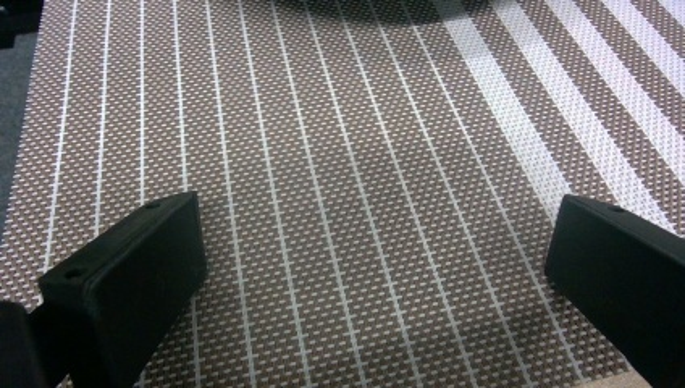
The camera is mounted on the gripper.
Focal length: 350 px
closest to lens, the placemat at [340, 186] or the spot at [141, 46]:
placemat at [340, 186]
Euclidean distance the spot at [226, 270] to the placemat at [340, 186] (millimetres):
40
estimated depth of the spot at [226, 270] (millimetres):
94
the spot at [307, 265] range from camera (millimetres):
95
